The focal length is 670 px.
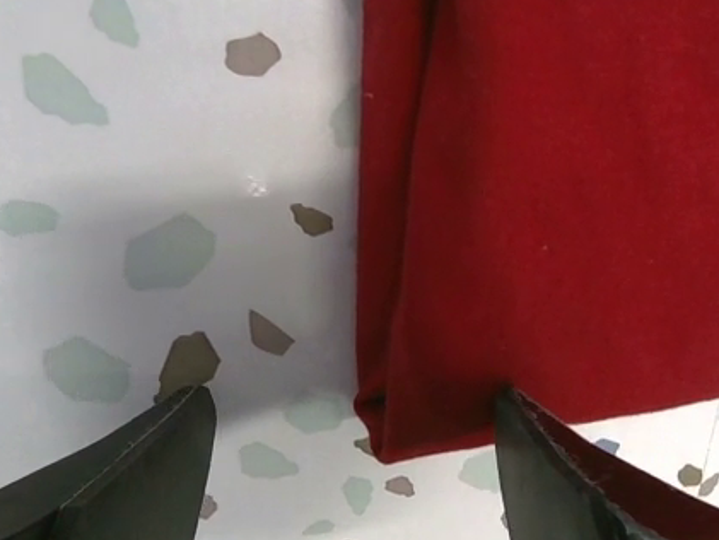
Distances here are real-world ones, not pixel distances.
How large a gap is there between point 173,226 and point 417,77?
0.057 m

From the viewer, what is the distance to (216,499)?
164 mm

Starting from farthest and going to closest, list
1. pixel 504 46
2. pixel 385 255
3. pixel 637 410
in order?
pixel 637 410, pixel 385 255, pixel 504 46

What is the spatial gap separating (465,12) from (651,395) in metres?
0.115

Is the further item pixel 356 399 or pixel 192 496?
pixel 356 399

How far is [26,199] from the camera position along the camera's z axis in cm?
12.5

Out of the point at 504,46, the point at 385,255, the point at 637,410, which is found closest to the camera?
the point at 504,46

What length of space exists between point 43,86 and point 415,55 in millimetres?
68

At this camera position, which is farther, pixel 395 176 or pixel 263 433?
pixel 263 433

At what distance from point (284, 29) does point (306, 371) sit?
0.076 metres

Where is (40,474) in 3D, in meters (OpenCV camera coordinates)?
(-0.045, 0.029, 0.095)

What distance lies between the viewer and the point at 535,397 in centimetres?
16.3

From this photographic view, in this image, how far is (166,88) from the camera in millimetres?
125

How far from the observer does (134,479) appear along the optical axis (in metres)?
0.099

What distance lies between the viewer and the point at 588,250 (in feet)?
0.504

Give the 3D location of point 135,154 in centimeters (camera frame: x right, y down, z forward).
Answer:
(-4.2, -2.2, 12.8)

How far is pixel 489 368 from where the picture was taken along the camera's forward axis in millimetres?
155

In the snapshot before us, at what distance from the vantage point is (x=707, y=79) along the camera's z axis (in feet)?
0.469

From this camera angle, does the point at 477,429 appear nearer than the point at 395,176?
No

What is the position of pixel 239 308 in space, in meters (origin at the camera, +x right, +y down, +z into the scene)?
(-0.026, 0.008, 0.146)

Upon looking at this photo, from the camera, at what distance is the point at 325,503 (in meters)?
0.175

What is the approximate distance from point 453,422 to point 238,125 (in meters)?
0.085

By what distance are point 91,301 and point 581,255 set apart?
0.108m
